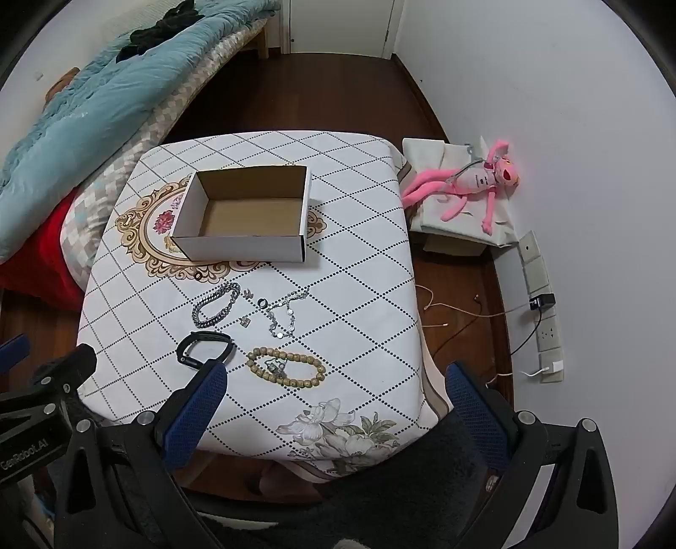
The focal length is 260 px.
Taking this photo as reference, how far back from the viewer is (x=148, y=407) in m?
0.270

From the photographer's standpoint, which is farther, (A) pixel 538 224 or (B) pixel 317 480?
(A) pixel 538 224

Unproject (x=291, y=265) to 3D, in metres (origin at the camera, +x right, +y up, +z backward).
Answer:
(-0.063, 0.031, -0.362)

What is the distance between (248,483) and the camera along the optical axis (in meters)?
0.559

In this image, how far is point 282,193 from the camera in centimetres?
39.0

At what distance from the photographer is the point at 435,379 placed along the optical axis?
1.221ft

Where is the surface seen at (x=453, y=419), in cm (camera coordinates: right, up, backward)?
(16.7, -18.8, -31.0)

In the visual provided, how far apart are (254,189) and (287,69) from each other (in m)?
1.758

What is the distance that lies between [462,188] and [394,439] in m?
0.776

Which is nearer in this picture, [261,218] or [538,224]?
[261,218]

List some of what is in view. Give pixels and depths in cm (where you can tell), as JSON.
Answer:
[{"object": "black wristband", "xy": [205, 351], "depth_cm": 31.0}, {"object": "patterned table", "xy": [359, 296], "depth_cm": 35.4}, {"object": "beaded bracelet", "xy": [285, 366]}, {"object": "thin silver bracelet", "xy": [284, 315]}, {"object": "black ring", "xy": [263, 302]}, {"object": "pink plush toy", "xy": [469, 182], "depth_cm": 71.8}]

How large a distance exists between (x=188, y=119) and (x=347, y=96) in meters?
0.950

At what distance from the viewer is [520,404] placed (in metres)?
0.619

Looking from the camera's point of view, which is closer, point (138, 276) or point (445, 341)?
point (138, 276)

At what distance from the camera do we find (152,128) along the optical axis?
1.560 ft

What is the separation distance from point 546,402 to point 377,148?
2.623 ft

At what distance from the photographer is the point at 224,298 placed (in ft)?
1.106

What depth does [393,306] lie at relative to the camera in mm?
350
